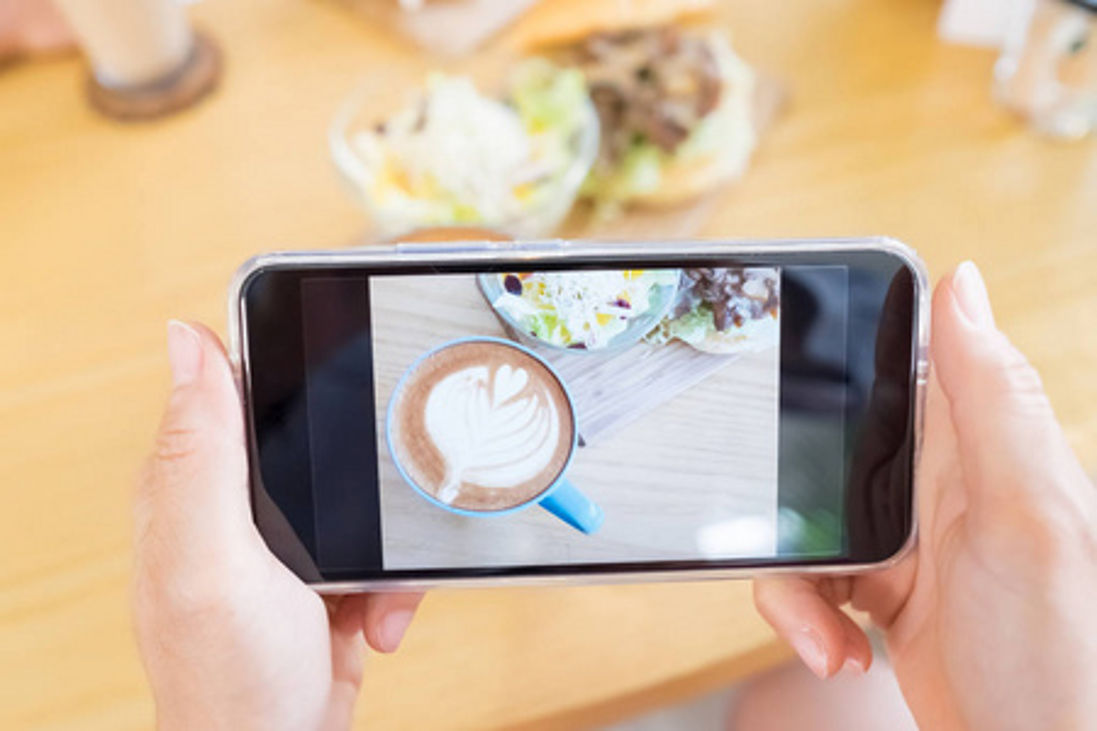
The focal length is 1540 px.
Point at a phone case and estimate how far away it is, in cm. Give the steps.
Location: (593, 252)
Edge pixels: (232, 315), (925, 398)
Size in pixels = √((925 - 232)² + (398 - 315)²) = 698 px
True size ≈ 14.9 cm
Depth = focal length · true size / size in pixels = 1540 · 14.9 / 698 = 32.9 cm
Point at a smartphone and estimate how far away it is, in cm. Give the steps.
Location: (581, 410)
Edge pixels: (249, 415), (922, 405)
Size in pixels = √((922 - 249)² + (415 - 405)²) = 673 px
True size ≈ 14.6 cm
Depth = focal length · true size / size in pixels = 1540 · 14.6 / 673 = 33.4 cm
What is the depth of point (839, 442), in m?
0.34
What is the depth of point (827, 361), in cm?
33.4
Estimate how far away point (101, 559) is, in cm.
37.6
